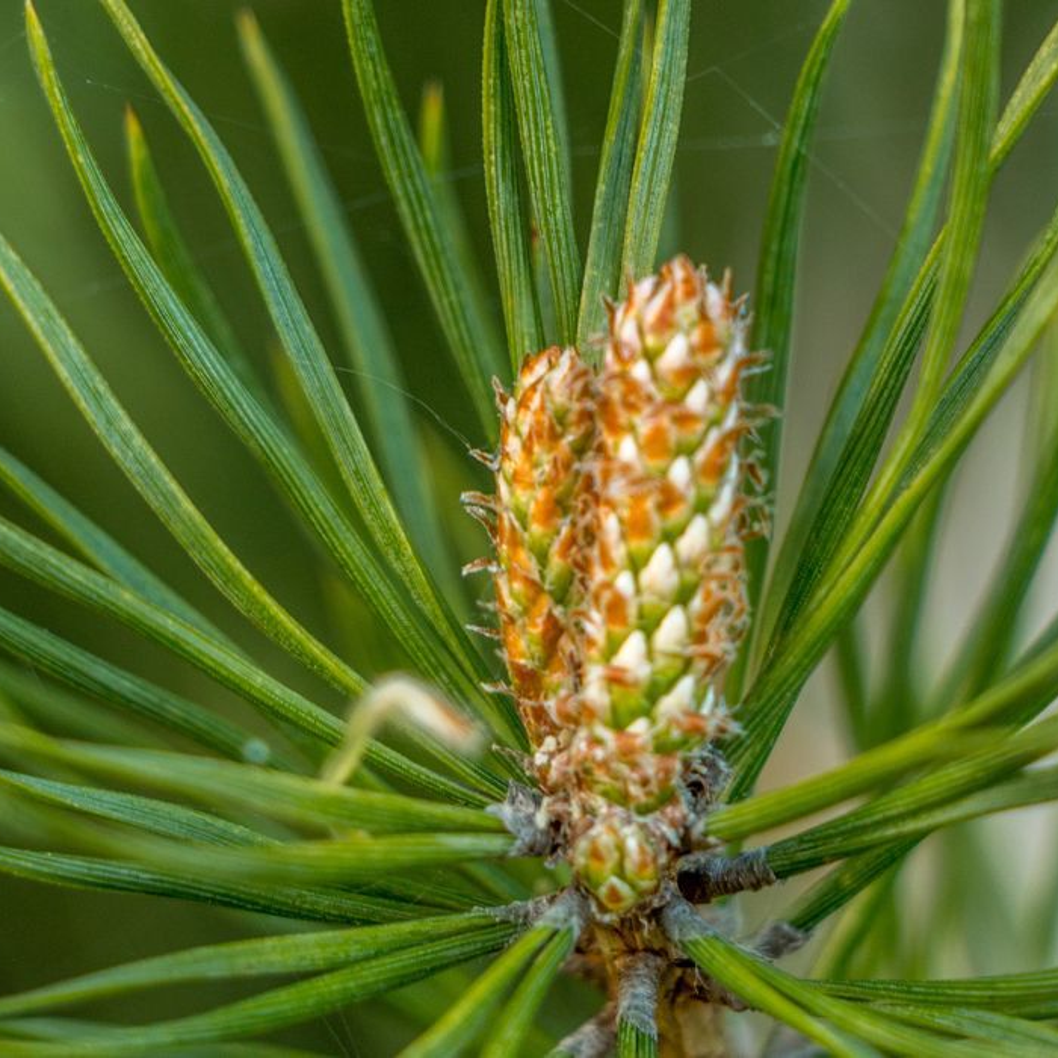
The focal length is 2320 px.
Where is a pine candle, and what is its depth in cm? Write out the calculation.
Position in the image: (626, 572)
Endpoints: (605, 910), (649, 278)
Span in pixels = sqrt((649 - 605)^2 + (910 - 278)^2) = 634 px
Real span ≈ 3.7 cm
Depth = focal length * real span / span in pixels = 2320 * 3.7 / 634 = 13.5 cm
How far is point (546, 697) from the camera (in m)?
0.141
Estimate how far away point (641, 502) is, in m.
0.129
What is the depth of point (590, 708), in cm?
13.6
